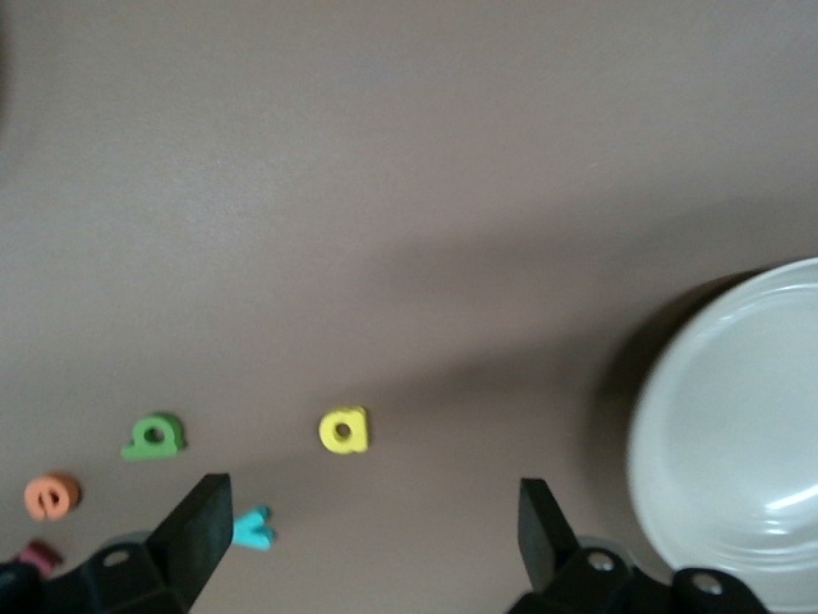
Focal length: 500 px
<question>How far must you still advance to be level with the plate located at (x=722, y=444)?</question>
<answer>approximately 11cm</answer>
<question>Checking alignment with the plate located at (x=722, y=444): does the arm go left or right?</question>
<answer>right</answer>
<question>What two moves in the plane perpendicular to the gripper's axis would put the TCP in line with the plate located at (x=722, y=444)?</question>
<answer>19cm right, then 3cm down</answer>
